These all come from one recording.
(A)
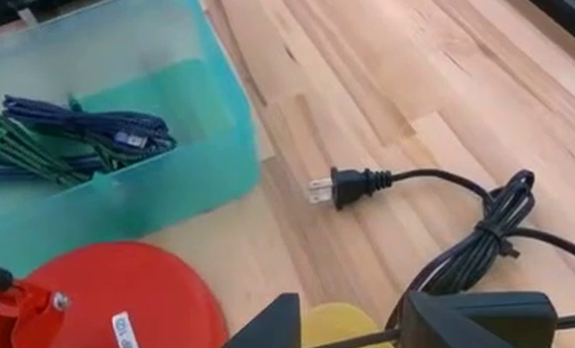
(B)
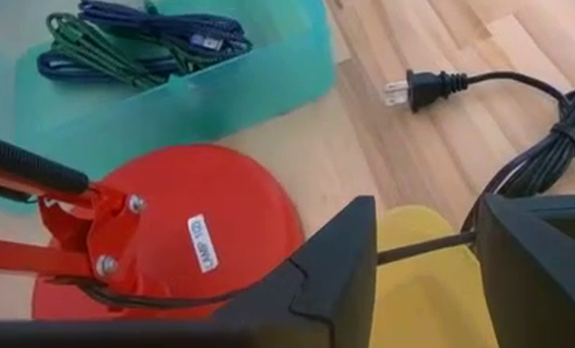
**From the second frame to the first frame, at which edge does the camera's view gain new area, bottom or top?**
top

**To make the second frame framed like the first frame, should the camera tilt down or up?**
up

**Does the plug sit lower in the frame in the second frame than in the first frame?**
no

